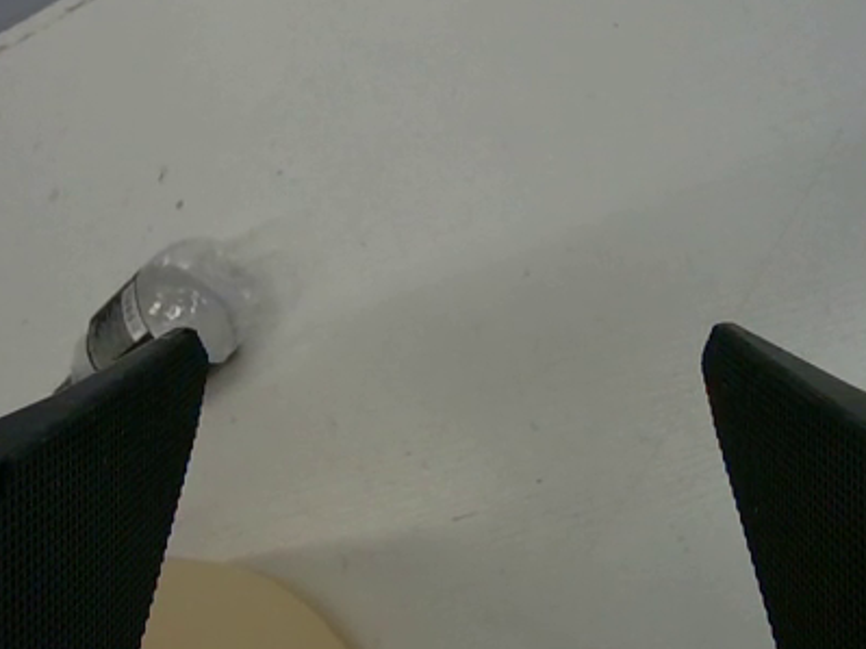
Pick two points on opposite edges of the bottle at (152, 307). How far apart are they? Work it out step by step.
Actual size ≈ 7.6 cm
Opposite edges: (95, 314), (248, 296)
Size in pixels = √((248 − 95)² + (314 − 296)²) = 154 px
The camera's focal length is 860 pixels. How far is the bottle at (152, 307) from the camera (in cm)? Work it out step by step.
Distance from the camera = focal length × actual size / size in pixels = 860 × 7.6 / 154 = 42.4 cm
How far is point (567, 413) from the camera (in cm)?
37.9
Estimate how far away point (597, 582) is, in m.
0.352
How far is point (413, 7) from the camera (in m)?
0.484
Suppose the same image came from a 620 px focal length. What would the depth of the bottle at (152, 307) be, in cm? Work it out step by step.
Distance from the camera = focal length × actual size / size in pixels = 620 × 7.6 / 154 = 30.6 cm
